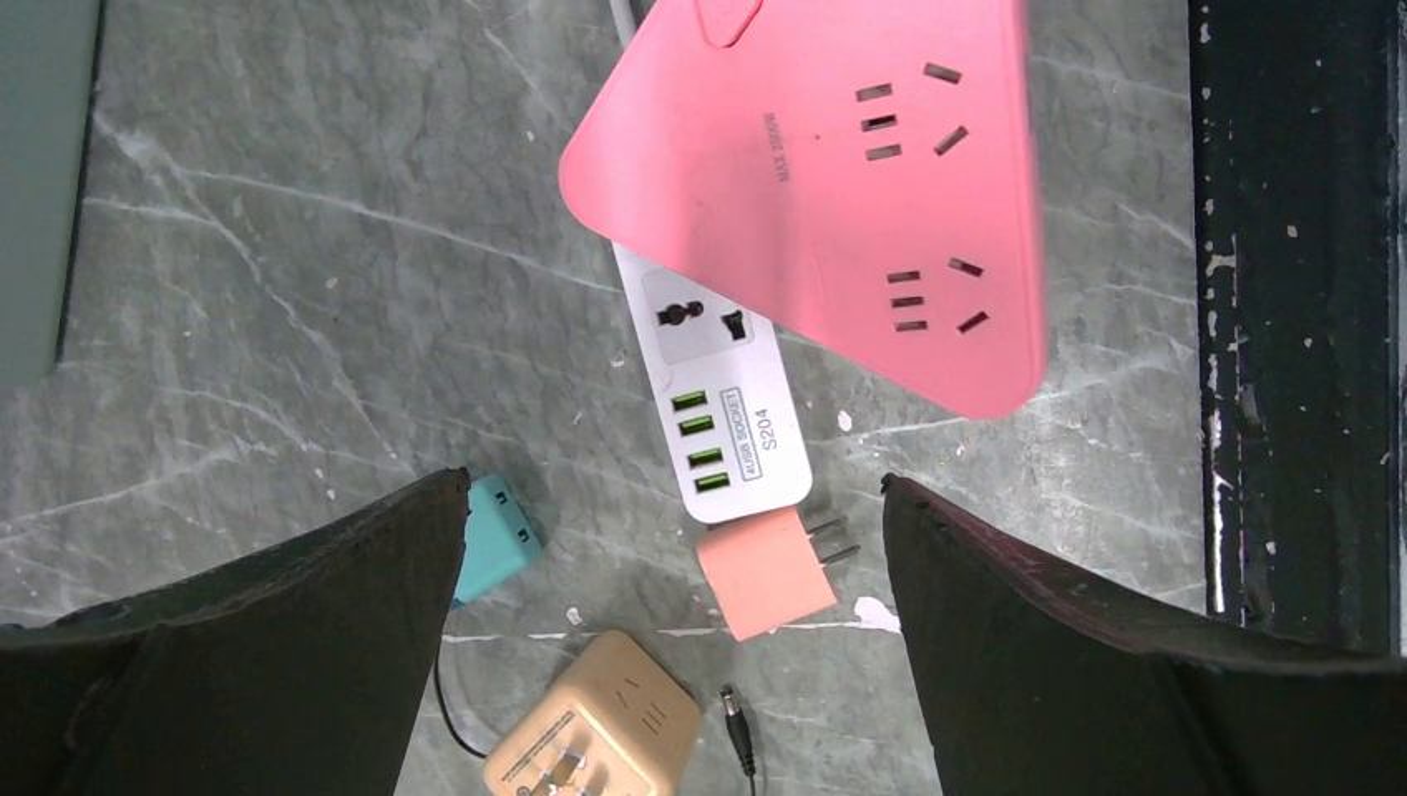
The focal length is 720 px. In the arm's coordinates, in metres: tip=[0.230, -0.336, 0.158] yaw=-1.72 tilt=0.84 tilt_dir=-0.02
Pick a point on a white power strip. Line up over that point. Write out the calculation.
White power strip: pixel (710, 352)
Where the gripper would land: (730, 432)
Offset right in the image ≈ -0.008 m
Offset up in the image ≈ 0.029 m
Image right, in the arm's axes = (cos(yaw), sin(yaw)) = (cos(-1.72), sin(-1.72)) = (-0.149, -0.989)
Image up, in the arm's axes = (-sin(yaw), cos(yaw)) = (0.989, -0.149)
Move = offset right * image right + offset up * image up = -0.008 * (-0.149, -0.989) + 0.029 * (0.989, -0.149) = (0.030, 0.004) m
Target = tip + move = (0.230, -0.336) + (0.030, 0.004) = (0.260, -0.332) m
Distance to move = sqrt(0.030^2 + 0.004^2) = 0.030 m
Lined up before moving (within 0.02 m)? 0.030 >= 0.02, so no
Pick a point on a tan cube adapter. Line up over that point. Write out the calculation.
Tan cube adapter: pixel (603, 738)
Where the gripper would land: (730, 432)
Offset right in the image ≈ -0.041 m
Offset up in the image ≈ -0.106 m
Image right, in the arm's axes = (cos(yaw), sin(yaw)) = (cos(-1.72), sin(-1.72)) = (-0.149, -0.989)
Image up, in the arm's axes = (-sin(yaw), cos(yaw)) = (0.989, -0.149)
Move = offset right * image right + offset up * image up = -0.041 * (-0.149, -0.989) + (-0.106) * (0.989, -0.149) = (-0.099, 0.056) m
Target = tip + move = (0.230, -0.336) + (-0.099, 0.056) = (0.131, -0.280) m
Distance to move = sqrt((-0.099)^2 + 0.056^2) = 0.114 m
Lined up before moving (within 0.02 m)? 0.114 >= 0.02, so no
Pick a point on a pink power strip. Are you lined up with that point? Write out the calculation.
Pink power strip: pixel (798, 156)
Where the gripper would land: (730, 432)
Offset right in the image ≈ 0.024 m
Offset up in the image ≈ 0.072 m
Image right, in the arm's axes = (cos(yaw), sin(yaw)) = (cos(-1.72), sin(-1.72)) = (-0.149, -0.989)
Image up, in the arm's axes = (-sin(yaw), cos(yaw)) = (0.989, -0.149)
Move = offset right * image right + offset up * image up = 0.024 * (-0.149, -0.989) + 0.072 * (0.989, -0.149) = (0.068, -0.034) m
Target = tip + move = (0.230, -0.336) + (0.068, -0.034) = (0.298, -0.370) m
Distance to move = sqrt(0.068^2 + (-0.034)^2) = 0.076 m
Lined up (within 0.02 m)? 0.076 >= 0.02, so no
